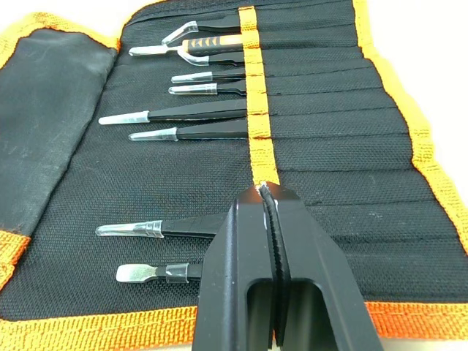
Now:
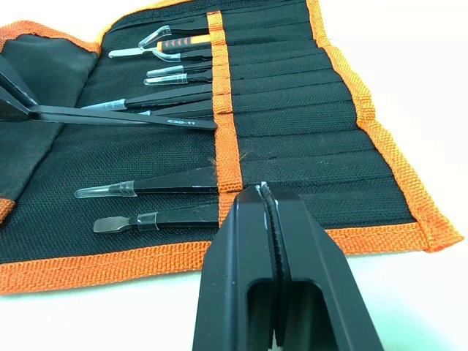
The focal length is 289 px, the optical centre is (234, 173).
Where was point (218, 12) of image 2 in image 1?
[251, 7]
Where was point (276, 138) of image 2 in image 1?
[320, 176]
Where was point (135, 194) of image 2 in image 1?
[162, 236]
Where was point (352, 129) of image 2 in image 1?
[406, 168]
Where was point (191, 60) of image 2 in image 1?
[220, 64]
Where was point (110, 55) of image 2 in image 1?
[131, 52]
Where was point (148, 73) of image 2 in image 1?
[172, 79]
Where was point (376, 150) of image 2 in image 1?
[437, 201]
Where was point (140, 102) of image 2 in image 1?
[165, 116]
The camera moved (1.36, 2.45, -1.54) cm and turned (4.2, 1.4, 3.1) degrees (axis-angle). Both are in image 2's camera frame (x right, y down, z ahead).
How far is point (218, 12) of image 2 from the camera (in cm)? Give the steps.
Match in image 1: (251, 7)
Lens distortion: small
Corrected for the turn = (251, 7) rotated by (-4.2, -1.4, -3.1) degrees = (235, 34)
Disparity in y = 34 − 12 = 22 px
Pixels from centre = 34 − 173 = -139 px
Depth = (focal length × move down − pixels from centre × move ahead) ÷ disparity = (289 × 2.45 − (-139) × (-1.54)) ÷ 22 = (708.05 − 214.06) ÷ 22 = 493.99 ÷ 22 = 22.5 cm
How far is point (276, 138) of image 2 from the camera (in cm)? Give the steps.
Match in image 1: (320, 176)
Lens distortion: small
Corrected for the turn = (320, 176) rotated by (-4.2, -1.4, -3.1) degrees = (313, 193)
Disparity in y = 193 − 138 = 55 px
Pixels from centre = 193 − 173 = 20 px
Depth = (focal length × move down − pixels from centre × move ahead) ÷ disparity = (289 × 2.45 − 20 × (-1.54)) ÷ 55 = (708.05 − (-30.8)) ÷ 55 = 738.85 ÷ 55 = 13.4 cm
